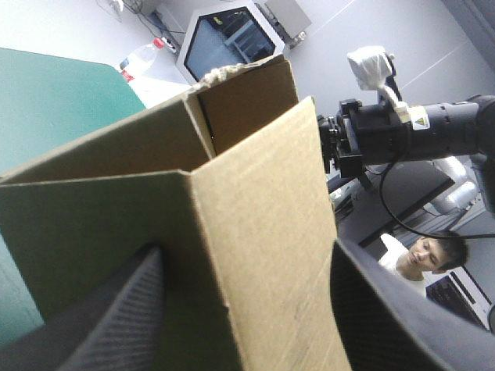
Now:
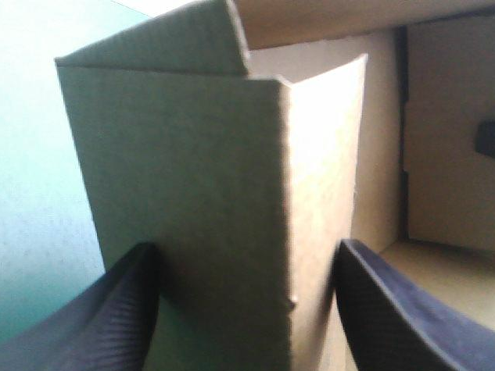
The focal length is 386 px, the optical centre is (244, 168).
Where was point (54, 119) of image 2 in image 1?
out of view
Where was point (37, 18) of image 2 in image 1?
out of view
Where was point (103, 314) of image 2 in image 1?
on the gripper
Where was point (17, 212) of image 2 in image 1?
out of view
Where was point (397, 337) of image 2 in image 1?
on the gripper
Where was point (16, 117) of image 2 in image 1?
out of view
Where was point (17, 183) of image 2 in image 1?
out of view
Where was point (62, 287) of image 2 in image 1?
out of view
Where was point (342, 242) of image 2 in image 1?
on the gripper
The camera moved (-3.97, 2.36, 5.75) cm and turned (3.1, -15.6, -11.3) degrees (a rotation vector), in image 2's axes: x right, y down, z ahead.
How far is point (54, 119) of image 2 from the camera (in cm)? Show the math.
In image 1: out of view, so can't triangulate
Estimated depth ≈ 32.2 cm
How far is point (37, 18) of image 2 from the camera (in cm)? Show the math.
In image 1: out of view, so can't triangulate
Estimated depth ≈ 35.7 cm
